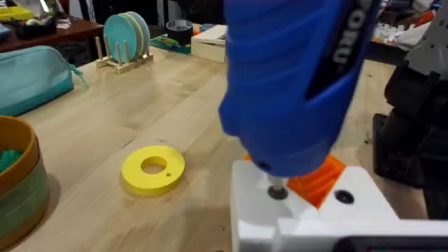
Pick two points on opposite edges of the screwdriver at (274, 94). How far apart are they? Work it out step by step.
True size ≈ 5.0 cm
Endpoints: (226, 93), (351, 98)
Size in the image = √((351 - 226)² + (98 - 93)²) = 125 px
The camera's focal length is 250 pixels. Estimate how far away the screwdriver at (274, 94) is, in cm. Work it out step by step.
Depth = focal length × true size / size in the image = 250 × 5.0 / 125 = 10.0 cm
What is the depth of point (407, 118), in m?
0.391
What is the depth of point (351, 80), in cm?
9.4
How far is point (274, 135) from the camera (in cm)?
10.4
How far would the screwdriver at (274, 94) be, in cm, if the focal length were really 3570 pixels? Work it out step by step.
Depth = focal length × true size / size in the image = 3570 × 5.0 / 125 = 142.8 cm
